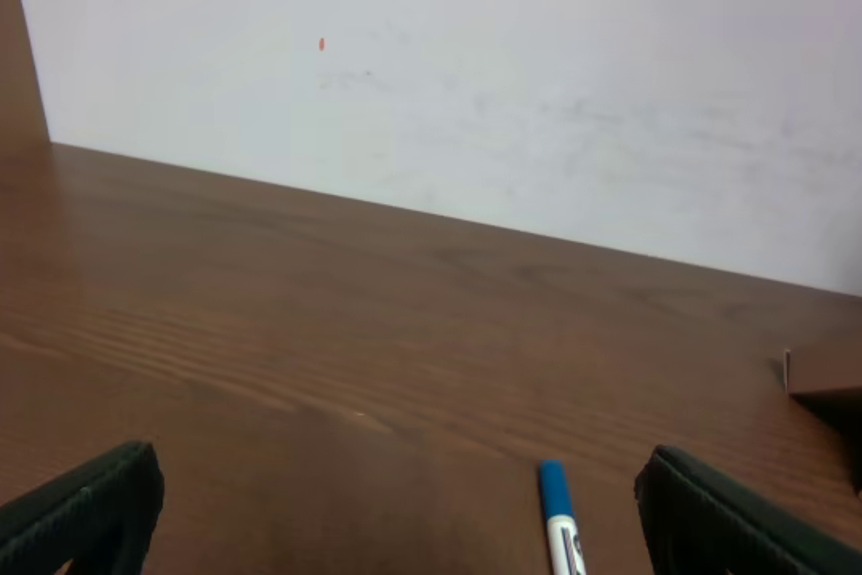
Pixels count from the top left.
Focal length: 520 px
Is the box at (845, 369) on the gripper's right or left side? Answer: right
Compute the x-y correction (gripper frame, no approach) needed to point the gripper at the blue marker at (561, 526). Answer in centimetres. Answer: right by 8.5 centimetres, down by 15.3 centimetres
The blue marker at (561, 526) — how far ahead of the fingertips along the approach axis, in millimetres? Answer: about 113 millimetres
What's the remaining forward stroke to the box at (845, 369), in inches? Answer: about 9.5 inches
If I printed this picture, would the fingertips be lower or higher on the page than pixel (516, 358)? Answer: lower
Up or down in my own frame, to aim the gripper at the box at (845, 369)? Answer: down
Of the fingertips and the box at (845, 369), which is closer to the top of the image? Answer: the box at (845, 369)
